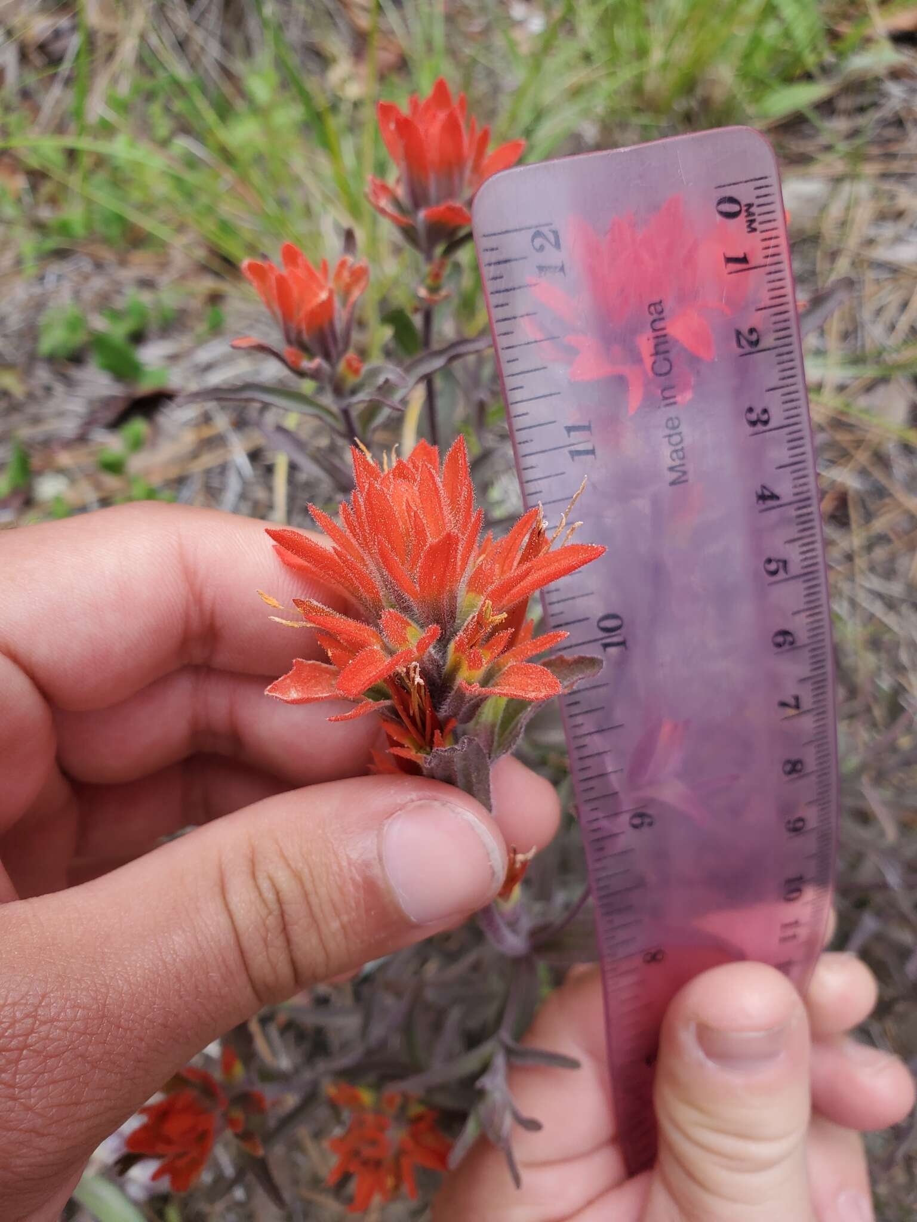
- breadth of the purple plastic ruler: 0.038 m
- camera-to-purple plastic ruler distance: 0.156 m
